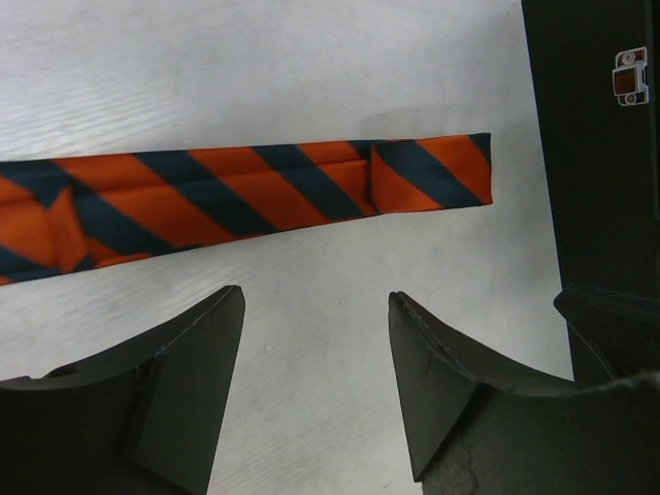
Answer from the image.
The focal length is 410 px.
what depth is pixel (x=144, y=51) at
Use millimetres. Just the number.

195

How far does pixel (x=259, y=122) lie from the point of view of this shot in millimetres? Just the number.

223

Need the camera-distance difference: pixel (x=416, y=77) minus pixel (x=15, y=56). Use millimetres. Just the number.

77

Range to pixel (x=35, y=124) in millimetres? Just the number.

185

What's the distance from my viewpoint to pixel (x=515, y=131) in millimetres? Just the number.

294

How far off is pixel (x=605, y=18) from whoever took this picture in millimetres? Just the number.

231

